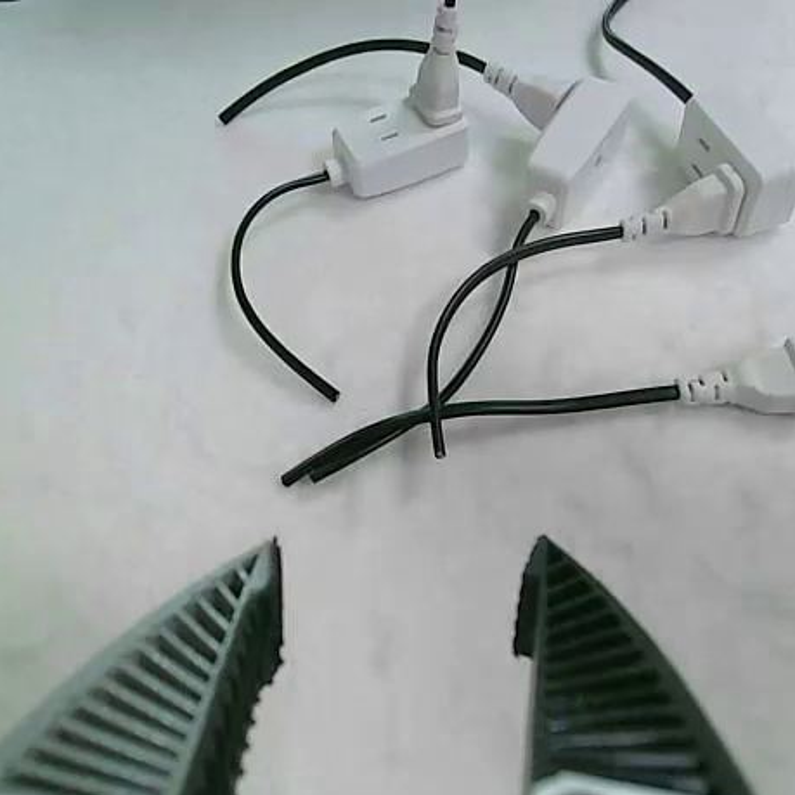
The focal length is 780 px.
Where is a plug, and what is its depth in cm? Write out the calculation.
Location: (785, 380)
Edges: (762, 351), (784, 413)
Size in the image = sqrt((784 - 762)^2 + (413 - 351)^2) = 66 px
Actual size ≈ 2.0 cm
Depth = focal length * actual size / size in the image = 780 * 2.0 / 66 = 23.6 cm
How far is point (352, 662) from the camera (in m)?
0.220
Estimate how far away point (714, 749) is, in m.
0.084
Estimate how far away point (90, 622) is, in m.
0.236
